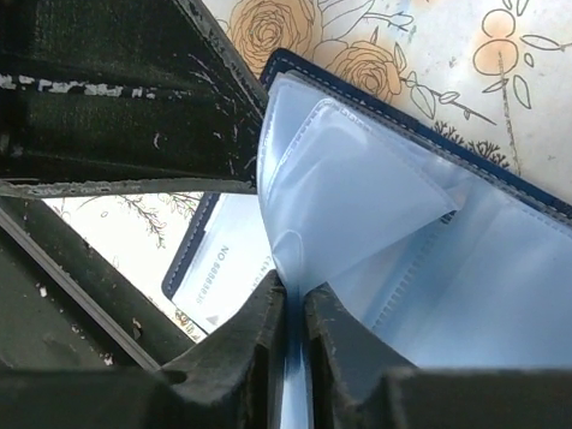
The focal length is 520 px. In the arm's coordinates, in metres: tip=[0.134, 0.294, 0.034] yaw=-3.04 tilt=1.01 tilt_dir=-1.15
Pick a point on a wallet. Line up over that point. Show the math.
Wallet: pixel (492, 281)
Spot straight below the gripper: (334, 277)
Offset right in the image: about 0.052 m
Offset up in the image: about 0.001 m
Image right, in the arm's axes = (cos(yaw), sin(yaw)) = (cos(-3.04), sin(-3.04)) = (-0.995, -0.101)
Image up, in the arm's axes = (-sin(yaw), cos(yaw)) = (0.101, -0.995)
Move = offset right * image right + offset up * image up = 0.052 * (-0.995, -0.101) + 0.001 * (0.101, -0.995) = (-0.052, -0.006) m
New position = tip + move = (0.134, 0.294) + (-0.052, -0.006) = (0.082, 0.288) m
Length of the move = sqrt((-0.052)^2 + (-0.006)^2) = 0.052 m
Already lined up (within 0.02 m)? 0.052 >= 0.02, so no
